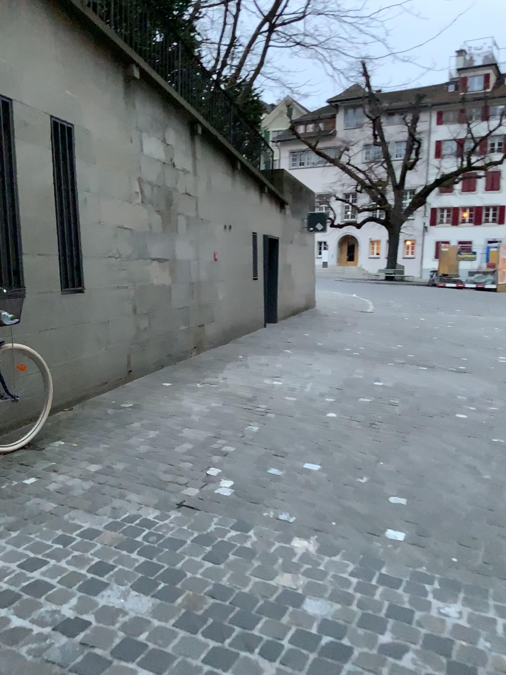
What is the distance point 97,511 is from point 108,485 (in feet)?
1.09

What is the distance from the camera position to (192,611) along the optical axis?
207 cm

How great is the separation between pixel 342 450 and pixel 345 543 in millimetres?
1312

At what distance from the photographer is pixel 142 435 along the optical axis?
4031 millimetres

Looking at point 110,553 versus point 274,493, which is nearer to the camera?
point 110,553

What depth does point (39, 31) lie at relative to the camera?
176 inches

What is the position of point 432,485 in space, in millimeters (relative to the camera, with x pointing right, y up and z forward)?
(1104, -949, 3416)

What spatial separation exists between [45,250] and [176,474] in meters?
2.20

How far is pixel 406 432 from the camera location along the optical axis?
14.6 feet

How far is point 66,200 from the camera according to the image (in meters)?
4.75

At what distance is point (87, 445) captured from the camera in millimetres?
3760

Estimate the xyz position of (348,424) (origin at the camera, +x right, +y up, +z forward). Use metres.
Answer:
(0.79, -0.78, 4.58)

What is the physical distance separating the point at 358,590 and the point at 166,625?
0.79m

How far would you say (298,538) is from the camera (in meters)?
2.68

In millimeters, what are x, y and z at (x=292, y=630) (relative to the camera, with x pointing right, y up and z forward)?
(146, -1077, 2002)

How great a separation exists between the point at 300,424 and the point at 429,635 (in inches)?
100

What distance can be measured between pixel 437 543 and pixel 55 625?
1.76 m

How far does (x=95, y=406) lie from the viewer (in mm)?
4676

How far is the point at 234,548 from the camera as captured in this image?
8.35 ft
